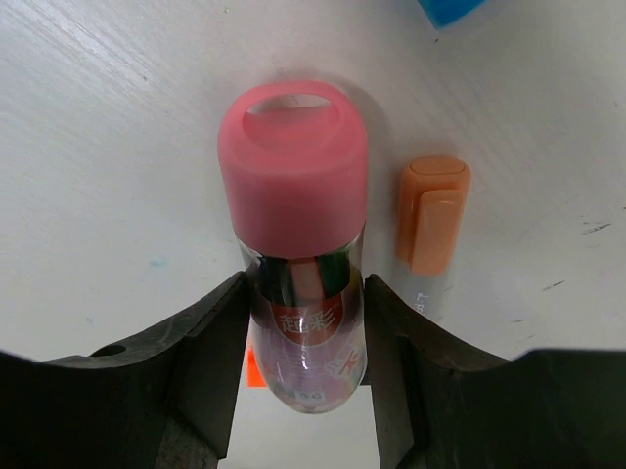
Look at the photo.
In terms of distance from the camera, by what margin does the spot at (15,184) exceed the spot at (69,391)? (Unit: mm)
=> Roughly 92mm.
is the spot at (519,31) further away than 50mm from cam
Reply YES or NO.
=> YES
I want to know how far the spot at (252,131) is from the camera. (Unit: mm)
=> Depth: 113mm.
